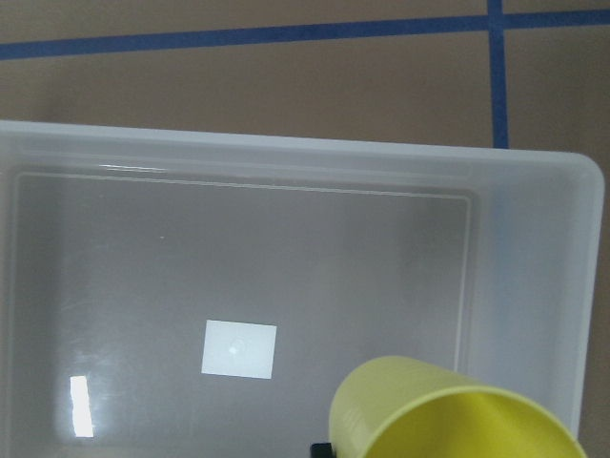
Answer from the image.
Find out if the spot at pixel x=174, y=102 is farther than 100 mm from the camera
yes
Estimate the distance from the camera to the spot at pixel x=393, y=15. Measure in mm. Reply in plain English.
The spot at pixel x=393, y=15 sits 279 mm from the camera.
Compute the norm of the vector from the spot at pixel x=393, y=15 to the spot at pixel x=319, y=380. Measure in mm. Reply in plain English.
The spot at pixel x=319, y=380 lies at a distance from the spot at pixel x=393, y=15 of about 237 mm.
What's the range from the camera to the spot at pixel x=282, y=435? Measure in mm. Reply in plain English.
The depth at the spot at pixel x=282, y=435 is 289 mm.
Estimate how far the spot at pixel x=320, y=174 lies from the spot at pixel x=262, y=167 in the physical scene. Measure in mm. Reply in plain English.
The distance from the spot at pixel x=262, y=167 to the spot at pixel x=320, y=174 is 37 mm.
